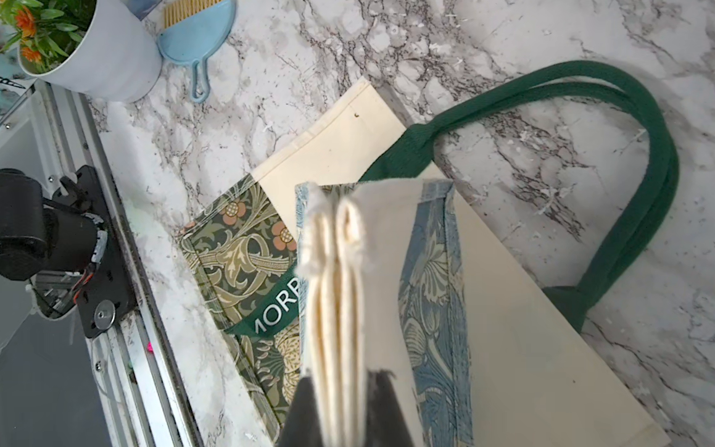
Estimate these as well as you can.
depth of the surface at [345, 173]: 0.400 m
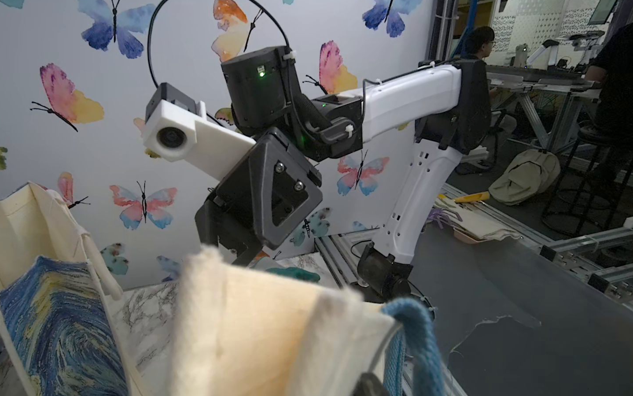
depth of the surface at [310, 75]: 0.694 m
